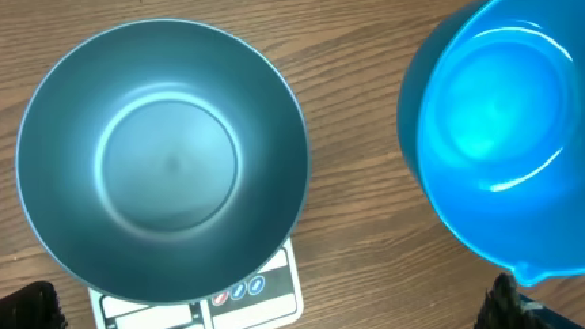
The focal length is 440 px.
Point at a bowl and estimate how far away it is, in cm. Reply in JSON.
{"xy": [164, 158], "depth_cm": 31.7}
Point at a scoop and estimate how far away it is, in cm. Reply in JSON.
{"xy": [562, 116], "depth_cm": 16.0}
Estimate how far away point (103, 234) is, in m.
0.29
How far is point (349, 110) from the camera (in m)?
0.40
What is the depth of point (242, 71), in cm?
29.3
